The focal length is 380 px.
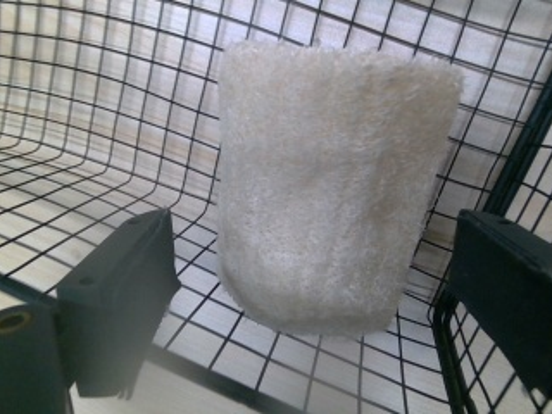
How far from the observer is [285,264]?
97mm

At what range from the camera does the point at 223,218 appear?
108 millimetres

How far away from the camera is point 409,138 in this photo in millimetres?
85

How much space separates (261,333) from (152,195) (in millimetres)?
84

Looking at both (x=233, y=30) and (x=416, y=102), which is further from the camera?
(x=233, y=30)

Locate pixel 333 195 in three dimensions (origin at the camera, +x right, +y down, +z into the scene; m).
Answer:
(0.014, -0.003, 0.089)

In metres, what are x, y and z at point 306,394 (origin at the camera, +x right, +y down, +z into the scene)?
(0.015, 0.091, 0.180)

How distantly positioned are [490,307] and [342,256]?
3.4 centimetres

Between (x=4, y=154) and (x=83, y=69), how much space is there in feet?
0.229

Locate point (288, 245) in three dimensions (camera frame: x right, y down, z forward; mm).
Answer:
(3, 10, 95)

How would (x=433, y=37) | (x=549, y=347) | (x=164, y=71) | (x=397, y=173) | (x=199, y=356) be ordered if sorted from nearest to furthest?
(x=549, y=347)
(x=397, y=173)
(x=433, y=37)
(x=164, y=71)
(x=199, y=356)

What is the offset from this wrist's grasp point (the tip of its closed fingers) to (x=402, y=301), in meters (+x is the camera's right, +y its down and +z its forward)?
(0.043, 0.031, 0.044)

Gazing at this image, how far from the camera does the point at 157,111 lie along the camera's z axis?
0.546 ft

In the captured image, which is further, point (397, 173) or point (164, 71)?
point (164, 71)

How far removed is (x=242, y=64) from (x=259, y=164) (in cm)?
2.5

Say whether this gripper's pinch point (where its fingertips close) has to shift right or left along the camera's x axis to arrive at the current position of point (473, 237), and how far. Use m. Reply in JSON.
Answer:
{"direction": "right", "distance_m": 0.036}

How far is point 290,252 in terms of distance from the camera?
9.6 cm

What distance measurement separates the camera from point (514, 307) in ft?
0.237

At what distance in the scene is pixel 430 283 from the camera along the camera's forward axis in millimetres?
151

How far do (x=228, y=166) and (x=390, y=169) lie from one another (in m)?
0.042

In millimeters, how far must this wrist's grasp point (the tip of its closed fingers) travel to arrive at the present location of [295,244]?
18

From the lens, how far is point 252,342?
0.181m

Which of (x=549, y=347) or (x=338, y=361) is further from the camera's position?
(x=338, y=361)

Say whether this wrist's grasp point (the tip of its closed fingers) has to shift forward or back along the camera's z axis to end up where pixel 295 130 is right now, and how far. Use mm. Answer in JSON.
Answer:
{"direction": "back", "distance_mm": 26}

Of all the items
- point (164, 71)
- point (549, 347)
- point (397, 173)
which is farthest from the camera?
point (164, 71)

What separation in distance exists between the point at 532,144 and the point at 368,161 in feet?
0.261

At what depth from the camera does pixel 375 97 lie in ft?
0.260
